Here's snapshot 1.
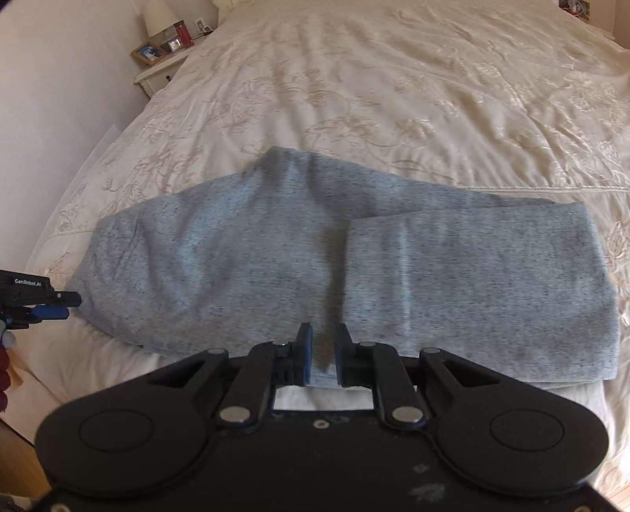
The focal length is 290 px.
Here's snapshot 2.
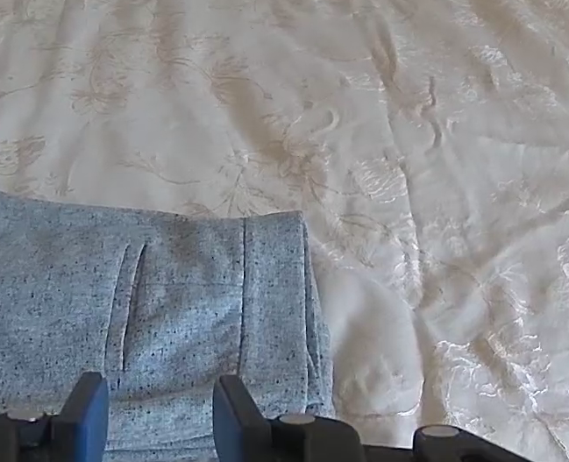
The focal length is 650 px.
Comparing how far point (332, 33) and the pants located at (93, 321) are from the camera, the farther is point (332, 33).
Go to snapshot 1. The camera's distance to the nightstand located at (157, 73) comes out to 129.0 cm.
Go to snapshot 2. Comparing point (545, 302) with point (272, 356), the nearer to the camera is point (272, 356).
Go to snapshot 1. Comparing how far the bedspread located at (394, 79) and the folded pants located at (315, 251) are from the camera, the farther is the bedspread.
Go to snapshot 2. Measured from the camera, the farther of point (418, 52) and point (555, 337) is point (418, 52).
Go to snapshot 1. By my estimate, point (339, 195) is 28.2 cm from the camera.
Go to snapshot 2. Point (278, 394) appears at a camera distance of 37.7 cm.
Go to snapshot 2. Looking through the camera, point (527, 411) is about 40.9 cm away.
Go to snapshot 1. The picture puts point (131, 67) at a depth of 124.7 cm.
